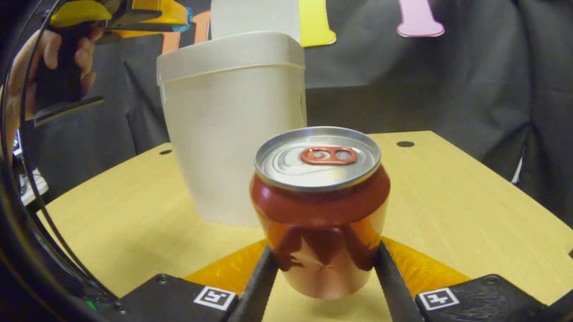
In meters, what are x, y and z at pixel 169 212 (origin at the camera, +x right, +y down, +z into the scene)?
(-0.240, 0.120, 0.405)

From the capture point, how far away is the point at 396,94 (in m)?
0.646

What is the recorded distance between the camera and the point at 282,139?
111 mm

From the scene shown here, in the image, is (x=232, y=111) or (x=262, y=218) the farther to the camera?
(x=232, y=111)

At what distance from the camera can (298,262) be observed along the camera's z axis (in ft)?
0.337

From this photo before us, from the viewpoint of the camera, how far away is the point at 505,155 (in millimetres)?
545

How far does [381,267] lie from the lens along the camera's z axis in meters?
0.109

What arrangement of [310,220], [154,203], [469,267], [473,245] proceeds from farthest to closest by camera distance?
[154,203] → [473,245] → [469,267] → [310,220]

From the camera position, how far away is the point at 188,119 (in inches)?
11.51

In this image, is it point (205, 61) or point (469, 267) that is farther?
point (205, 61)

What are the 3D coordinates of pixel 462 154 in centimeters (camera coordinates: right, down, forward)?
(44.6, -1.0, 45.4)

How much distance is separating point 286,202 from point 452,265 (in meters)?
0.245

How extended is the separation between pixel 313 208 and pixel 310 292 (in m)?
0.088

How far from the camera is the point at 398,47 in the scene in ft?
1.857

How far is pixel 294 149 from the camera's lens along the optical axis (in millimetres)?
103

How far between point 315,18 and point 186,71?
23.64 inches

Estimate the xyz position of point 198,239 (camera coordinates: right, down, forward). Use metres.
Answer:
(-0.146, 0.142, 0.324)

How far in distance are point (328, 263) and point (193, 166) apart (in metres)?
0.286

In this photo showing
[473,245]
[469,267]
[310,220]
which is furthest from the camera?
[473,245]

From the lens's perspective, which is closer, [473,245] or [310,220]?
[310,220]

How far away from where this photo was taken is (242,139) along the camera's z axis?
291 millimetres

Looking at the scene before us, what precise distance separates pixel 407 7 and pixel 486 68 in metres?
0.360

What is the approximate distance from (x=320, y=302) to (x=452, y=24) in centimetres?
87.5
